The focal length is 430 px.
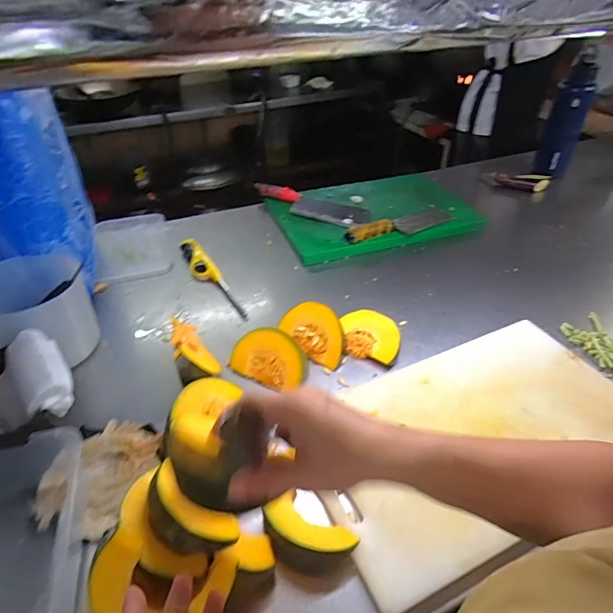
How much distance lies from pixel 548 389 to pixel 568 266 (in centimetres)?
42.5

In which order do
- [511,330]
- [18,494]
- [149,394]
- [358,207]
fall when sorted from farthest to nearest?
1. [358,207]
2. [149,394]
3. [511,330]
4. [18,494]

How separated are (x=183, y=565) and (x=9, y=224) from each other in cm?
54.4

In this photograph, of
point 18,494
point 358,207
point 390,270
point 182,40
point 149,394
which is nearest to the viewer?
point 182,40

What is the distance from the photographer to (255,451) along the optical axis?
0.322 meters

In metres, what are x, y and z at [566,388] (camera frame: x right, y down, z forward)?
(0.364, 0.114, 0.601)

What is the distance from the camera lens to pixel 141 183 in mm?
2489

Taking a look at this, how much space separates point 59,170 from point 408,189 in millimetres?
831

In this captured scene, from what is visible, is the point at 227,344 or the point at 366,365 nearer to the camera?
the point at 366,365

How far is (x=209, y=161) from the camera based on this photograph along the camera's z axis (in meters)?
2.655

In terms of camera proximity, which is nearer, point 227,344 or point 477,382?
point 477,382

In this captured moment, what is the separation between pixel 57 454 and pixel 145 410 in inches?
9.14

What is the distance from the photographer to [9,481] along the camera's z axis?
49.5cm

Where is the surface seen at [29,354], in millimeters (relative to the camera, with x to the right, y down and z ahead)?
(-351, 61, 544)

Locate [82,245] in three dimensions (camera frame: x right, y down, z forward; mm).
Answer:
(-393, -108, 752)

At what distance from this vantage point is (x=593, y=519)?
11.58 inches

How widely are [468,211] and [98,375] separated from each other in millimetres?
900

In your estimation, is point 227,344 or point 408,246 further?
point 408,246

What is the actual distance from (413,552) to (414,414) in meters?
0.168

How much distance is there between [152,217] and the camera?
3.455 ft

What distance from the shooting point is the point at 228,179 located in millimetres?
2713

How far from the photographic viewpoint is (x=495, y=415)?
1.867 ft

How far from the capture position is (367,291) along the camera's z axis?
0.810m
